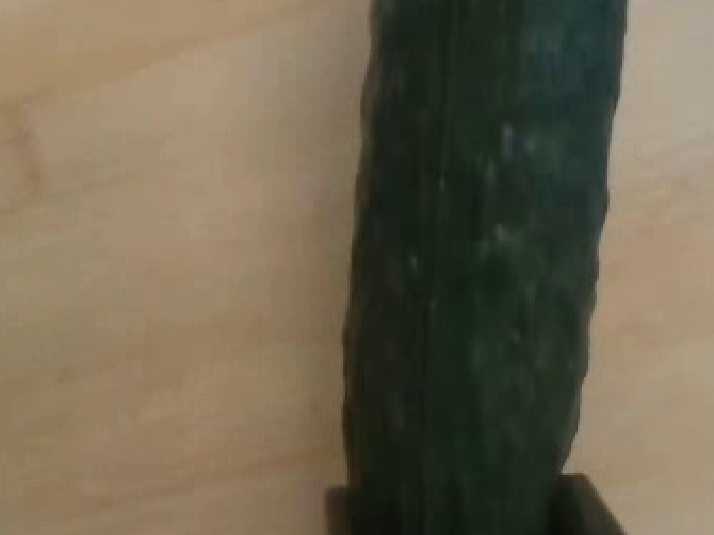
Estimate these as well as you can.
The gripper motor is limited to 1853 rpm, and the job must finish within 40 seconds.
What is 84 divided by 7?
12
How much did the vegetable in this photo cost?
Can't tell from the photo.
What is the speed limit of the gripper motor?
1853 rpm
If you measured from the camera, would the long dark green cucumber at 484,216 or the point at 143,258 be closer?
The nearer one is the long dark green cucumber.
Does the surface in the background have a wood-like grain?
Yes, it does.
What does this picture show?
A dark green cucumber lies against a pale, wood-grained surface, with dark gripper tips at the bottom edge.
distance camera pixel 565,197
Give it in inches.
Its depth is about 6.7 inches.
